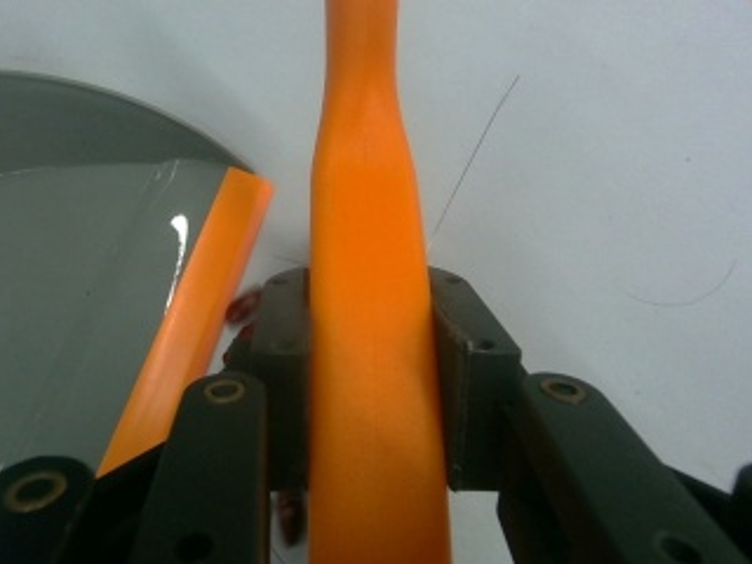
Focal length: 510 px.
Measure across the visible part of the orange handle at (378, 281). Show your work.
Physical size ≈ 2.1 cm
Edges: (311, 281), (426, 281)
Size in the image = 426 − 311 = 115 px
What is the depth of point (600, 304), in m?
0.167
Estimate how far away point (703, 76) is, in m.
0.209
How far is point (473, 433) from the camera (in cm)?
7.7
